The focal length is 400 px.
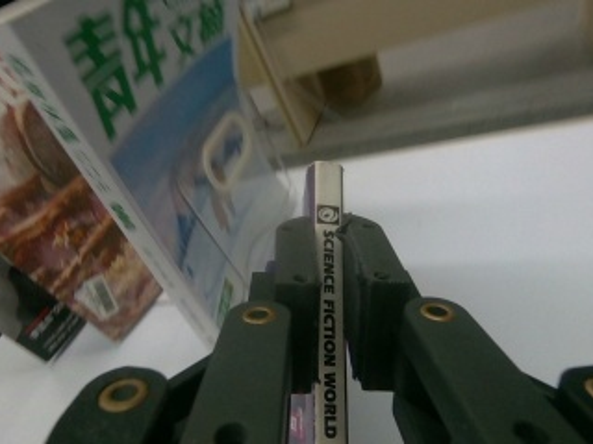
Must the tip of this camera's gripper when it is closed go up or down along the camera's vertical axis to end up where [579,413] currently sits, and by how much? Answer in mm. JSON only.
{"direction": "down", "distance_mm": 18}

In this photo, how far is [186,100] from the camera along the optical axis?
0.281m

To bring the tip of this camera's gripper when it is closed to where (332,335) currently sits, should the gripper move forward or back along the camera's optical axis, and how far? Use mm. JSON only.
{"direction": "back", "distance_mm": 17}

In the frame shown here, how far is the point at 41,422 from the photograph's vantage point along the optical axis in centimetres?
35.0

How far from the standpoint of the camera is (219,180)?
328mm

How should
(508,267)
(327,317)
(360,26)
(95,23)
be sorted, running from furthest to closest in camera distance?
1. (360,26)
2. (508,267)
3. (95,23)
4. (327,317)

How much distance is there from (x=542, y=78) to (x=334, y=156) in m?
0.849

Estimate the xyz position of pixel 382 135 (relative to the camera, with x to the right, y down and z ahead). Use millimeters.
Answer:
(362, -363, 1706)

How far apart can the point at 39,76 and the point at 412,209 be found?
29.2 centimetres

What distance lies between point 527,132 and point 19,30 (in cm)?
39.4

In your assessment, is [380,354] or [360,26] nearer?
[380,354]

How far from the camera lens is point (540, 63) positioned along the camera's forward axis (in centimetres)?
163.8

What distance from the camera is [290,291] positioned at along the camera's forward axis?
79 millimetres

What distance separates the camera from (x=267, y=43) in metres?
1.586

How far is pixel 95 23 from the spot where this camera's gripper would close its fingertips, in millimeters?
177

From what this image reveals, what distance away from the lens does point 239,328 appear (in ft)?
0.220

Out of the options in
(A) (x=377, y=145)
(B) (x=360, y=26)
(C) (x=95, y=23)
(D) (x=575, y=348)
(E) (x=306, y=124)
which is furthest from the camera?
(E) (x=306, y=124)

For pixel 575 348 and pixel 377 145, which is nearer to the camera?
pixel 575 348

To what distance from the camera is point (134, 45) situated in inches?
8.98

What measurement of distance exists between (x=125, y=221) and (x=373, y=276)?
0.630ft

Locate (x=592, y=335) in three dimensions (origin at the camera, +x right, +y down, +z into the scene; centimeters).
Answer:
(17.0, 6.5, 23.3)

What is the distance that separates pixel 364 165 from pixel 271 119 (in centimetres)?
188.0

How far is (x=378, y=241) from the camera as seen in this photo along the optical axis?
95mm

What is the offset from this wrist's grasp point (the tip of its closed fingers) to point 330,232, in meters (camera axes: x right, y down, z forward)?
(0.004, -0.004, 0.010)

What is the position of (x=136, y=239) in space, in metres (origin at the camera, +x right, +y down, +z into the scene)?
(-0.097, 0.011, 0.242)

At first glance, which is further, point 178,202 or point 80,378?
point 80,378

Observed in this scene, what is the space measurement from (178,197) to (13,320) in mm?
238
